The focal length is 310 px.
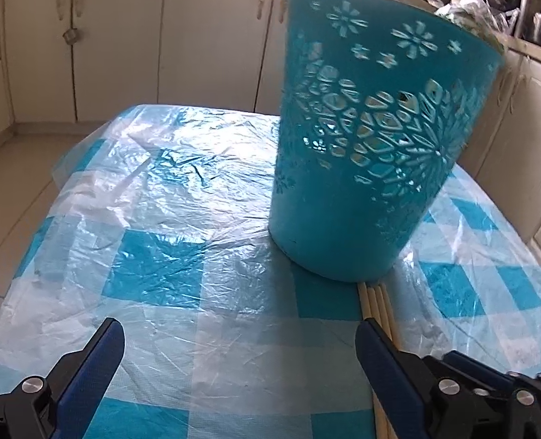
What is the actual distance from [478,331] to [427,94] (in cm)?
17.7

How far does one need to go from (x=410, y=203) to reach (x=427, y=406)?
4.36 inches

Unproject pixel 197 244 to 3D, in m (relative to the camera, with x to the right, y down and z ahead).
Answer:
(-0.046, 0.016, 0.192)

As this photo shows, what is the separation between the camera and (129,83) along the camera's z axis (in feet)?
3.25

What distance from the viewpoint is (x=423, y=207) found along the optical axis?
160mm

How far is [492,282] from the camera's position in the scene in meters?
0.23

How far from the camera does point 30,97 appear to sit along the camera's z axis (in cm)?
93.9

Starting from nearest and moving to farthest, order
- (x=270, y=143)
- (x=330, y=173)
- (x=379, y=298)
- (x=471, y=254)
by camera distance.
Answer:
(x=330, y=173) → (x=379, y=298) → (x=471, y=254) → (x=270, y=143)

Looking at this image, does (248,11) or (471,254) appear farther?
(248,11)

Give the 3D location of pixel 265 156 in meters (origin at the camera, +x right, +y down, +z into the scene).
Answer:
(-0.004, -0.062, 0.303)

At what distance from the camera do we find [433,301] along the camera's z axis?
19.7 centimetres

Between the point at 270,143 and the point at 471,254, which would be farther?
the point at 270,143

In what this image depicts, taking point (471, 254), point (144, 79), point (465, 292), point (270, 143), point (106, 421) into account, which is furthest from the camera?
point (144, 79)

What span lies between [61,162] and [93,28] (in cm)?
80.1

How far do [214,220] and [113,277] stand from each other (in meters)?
0.08

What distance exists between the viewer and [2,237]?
0.63 meters

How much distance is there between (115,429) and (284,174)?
15.8 cm

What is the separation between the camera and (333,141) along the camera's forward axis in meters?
0.14

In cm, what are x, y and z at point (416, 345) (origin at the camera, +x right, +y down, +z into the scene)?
(9.3, 7.6, 16.5)

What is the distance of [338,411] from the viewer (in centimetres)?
12.5

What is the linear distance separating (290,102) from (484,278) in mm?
233

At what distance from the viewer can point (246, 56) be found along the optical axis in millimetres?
977

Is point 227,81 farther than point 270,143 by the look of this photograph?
Yes
